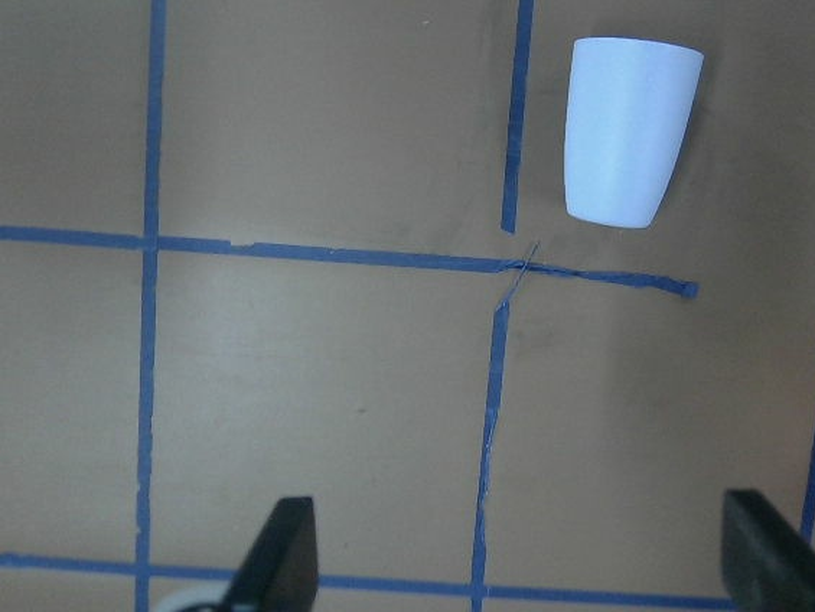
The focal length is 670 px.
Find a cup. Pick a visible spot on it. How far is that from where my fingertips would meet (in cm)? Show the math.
Where the fingertips would meet: at (514, 509), depth ≈ 16.0 cm
Cup: at (633, 132), depth ≈ 39.7 cm
Ahead = object depth − fingertip depth = 39.7 − 16.0 = 23.7 cm
Right of the fingertips ≈ 8.9 cm
Down from the fingertips ≈ -13.8 cm
Straight-line distance = √(ahead² + right² + down²) = √(23.7² + 8.9² + (-13.8)²) = 28.8 cm
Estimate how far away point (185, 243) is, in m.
0.459
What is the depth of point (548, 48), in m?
0.449
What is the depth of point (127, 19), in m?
0.442
